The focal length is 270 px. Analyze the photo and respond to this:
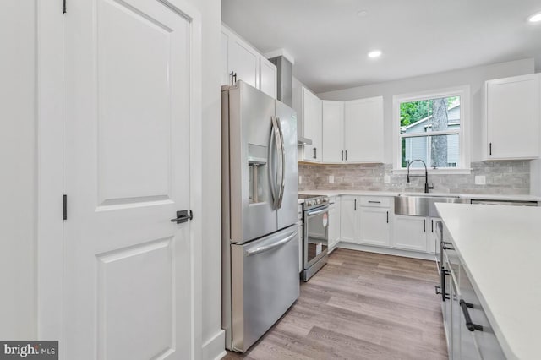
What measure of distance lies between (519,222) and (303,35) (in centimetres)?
259

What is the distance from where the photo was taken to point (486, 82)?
3.48 metres

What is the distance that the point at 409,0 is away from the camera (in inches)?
92.7

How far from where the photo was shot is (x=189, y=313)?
5.09 feet

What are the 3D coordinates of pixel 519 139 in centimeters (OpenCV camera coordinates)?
(310, -50, 331)

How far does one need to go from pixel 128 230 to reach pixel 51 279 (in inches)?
12.8

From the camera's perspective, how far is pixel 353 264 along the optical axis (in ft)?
11.6

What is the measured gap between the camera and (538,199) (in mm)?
2951

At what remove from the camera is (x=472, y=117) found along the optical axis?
151 inches

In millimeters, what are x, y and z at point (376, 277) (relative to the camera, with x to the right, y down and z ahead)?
(1227, 1129, 3070)

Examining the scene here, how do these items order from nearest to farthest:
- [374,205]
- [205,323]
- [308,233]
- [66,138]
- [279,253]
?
[66,138], [205,323], [279,253], [308,233], [374,205]

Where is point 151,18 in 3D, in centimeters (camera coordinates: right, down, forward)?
(-61, -82, 135)

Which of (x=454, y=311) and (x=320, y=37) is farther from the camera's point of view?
(x=320, y=37)

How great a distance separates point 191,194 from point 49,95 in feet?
2.61

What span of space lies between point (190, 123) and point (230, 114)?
0.34m

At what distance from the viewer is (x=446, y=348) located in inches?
70.8

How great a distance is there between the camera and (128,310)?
4.04ft

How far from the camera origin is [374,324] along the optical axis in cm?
211

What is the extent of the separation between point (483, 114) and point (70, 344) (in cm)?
467

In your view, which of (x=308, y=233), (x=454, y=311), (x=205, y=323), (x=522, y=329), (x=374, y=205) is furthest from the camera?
(x=374, y=205)

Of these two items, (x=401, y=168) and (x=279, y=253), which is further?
(x=401, y=168)

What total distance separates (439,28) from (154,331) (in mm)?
3652
